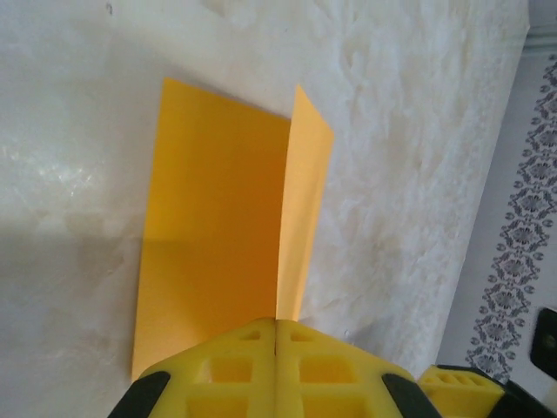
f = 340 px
In this image, the depth of pixel (124, 378) is roughly 11.0 cm.
Pixel (367, 68) and pixel (147, 84) are 13.5 cm apart.
From the lens, pixel (69, 382) is about 9.6 cm away.
In this image, pixel (502, 136) is behind pixel (70, 151) by roughly 54.8 cm.
Out of pixel (53, 101) and pixel (367, 68), closest to the camera is pixel (53, 101).
